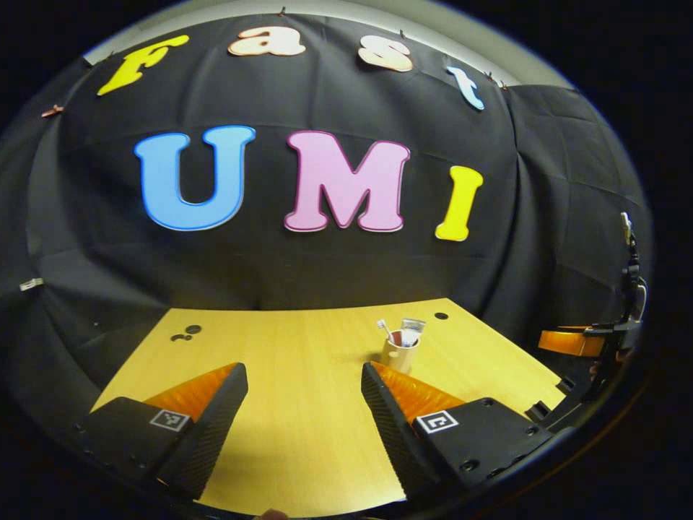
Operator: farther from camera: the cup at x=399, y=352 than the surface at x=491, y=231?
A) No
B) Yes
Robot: A
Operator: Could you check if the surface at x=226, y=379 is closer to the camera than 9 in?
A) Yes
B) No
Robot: A
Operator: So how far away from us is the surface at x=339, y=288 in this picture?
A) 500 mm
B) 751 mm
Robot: B
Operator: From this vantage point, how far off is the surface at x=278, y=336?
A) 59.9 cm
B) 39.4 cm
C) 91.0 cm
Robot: A
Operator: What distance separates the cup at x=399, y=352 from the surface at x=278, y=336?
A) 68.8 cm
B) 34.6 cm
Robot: B
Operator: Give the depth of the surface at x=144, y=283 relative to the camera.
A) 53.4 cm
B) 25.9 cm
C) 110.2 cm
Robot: A
